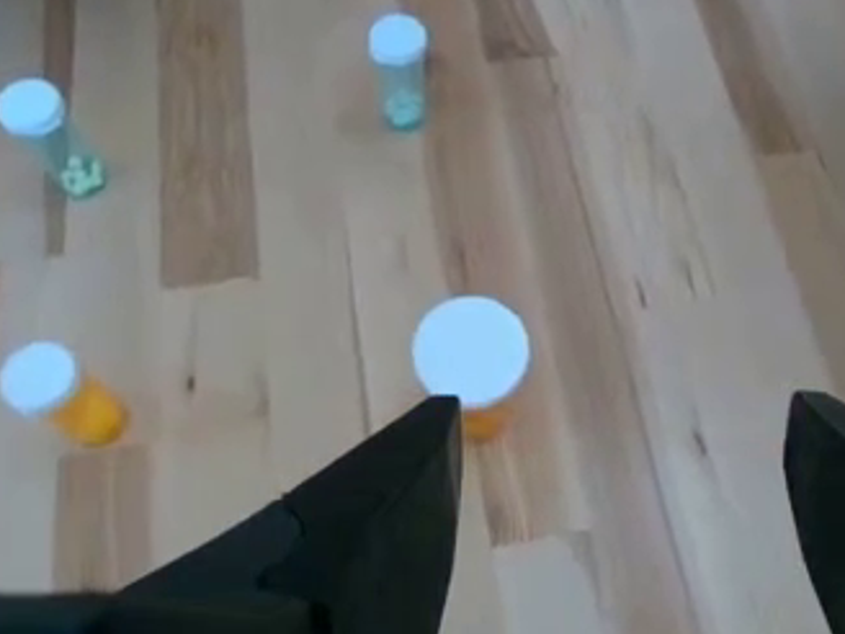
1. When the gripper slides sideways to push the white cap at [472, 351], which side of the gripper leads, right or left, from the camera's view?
Left
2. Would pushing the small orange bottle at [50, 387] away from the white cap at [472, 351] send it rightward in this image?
No
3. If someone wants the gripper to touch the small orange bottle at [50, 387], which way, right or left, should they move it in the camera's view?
Left
